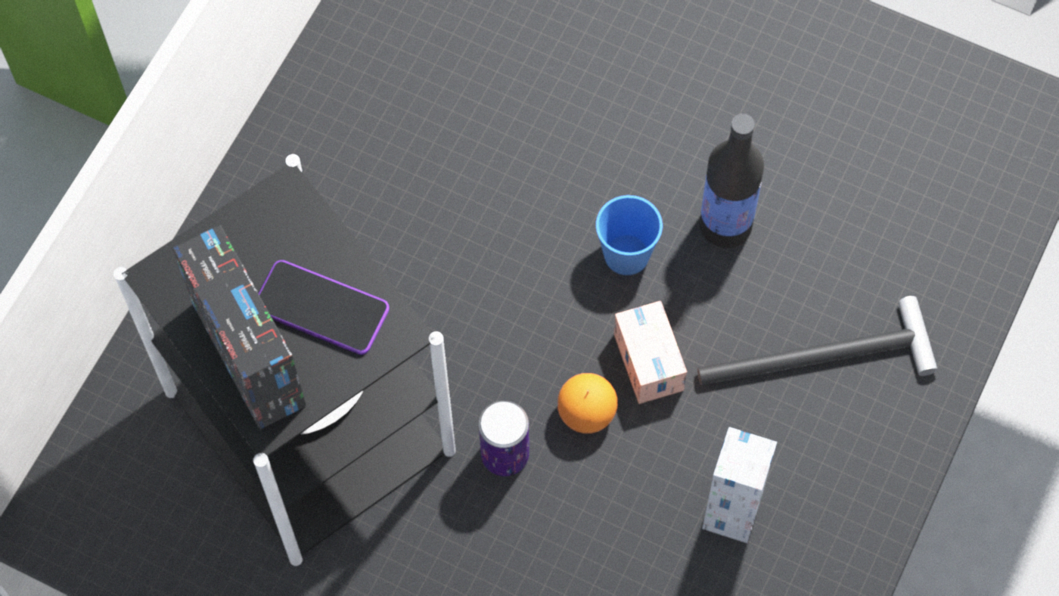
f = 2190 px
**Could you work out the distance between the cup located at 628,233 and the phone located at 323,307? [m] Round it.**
0.6

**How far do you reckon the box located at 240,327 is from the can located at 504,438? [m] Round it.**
0.5

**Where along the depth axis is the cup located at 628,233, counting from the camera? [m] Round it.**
3.1

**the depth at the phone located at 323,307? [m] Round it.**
2.6

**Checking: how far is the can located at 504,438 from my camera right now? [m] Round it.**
2.9

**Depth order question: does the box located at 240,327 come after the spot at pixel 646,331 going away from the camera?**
No.

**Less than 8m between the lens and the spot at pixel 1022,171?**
Yes.

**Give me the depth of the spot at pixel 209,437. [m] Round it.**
3.0

